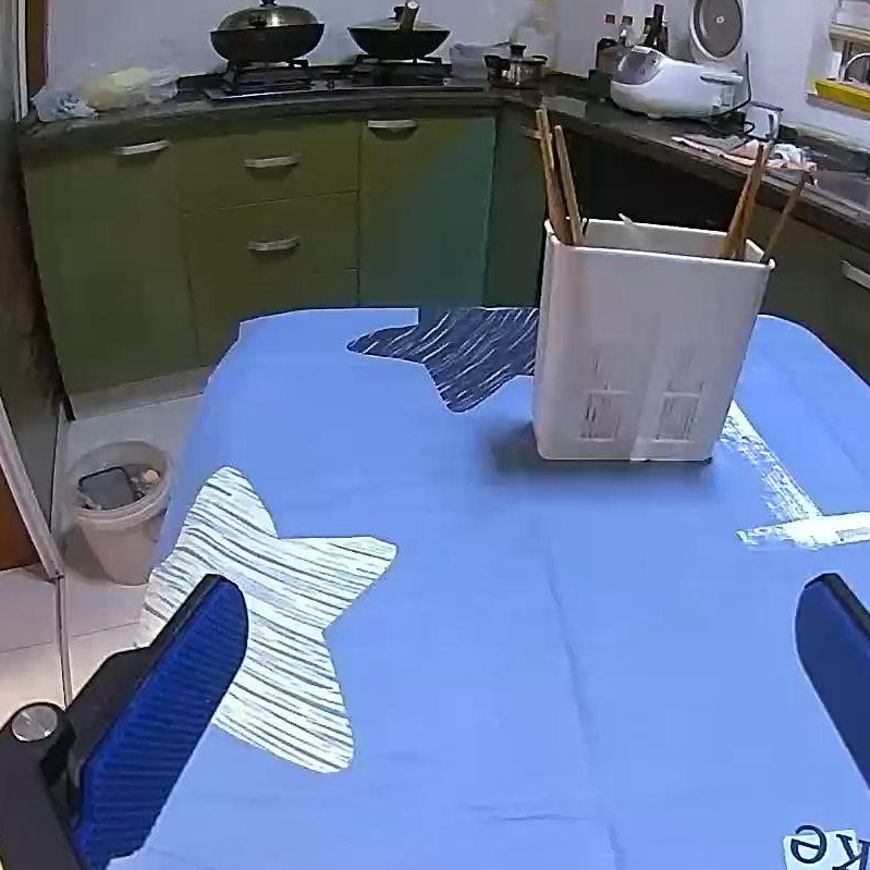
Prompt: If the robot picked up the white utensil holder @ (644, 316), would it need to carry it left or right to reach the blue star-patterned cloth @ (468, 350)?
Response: left

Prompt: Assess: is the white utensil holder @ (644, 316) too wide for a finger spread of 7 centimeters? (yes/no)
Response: yes

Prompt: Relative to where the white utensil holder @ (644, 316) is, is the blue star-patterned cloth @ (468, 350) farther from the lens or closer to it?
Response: farther

